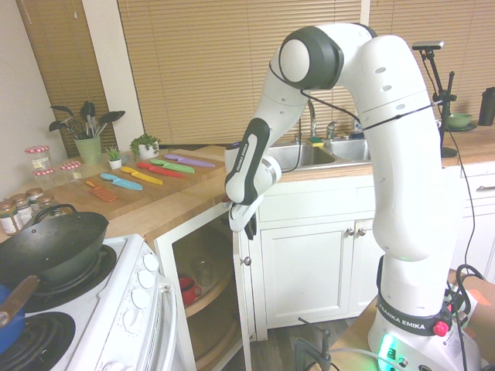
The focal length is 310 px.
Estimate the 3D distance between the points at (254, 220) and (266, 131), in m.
0.431
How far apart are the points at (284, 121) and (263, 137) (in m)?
0.059
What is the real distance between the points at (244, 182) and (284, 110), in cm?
21.0
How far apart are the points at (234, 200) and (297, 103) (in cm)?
30.4
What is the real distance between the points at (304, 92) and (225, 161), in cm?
34.3
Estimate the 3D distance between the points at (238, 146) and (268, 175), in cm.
12.9
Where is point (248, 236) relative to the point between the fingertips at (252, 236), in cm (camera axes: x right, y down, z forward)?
-1.4, -0.4, -2.3
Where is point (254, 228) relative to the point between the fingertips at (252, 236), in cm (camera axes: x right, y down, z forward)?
0.8, -2.8, -0.8
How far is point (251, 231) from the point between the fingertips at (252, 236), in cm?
4.2
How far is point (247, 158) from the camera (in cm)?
74.9
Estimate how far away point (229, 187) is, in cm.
81.6
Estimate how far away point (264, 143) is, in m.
0.711
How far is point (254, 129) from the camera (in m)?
0.710
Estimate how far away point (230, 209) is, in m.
0.919
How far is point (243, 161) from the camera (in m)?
0.760
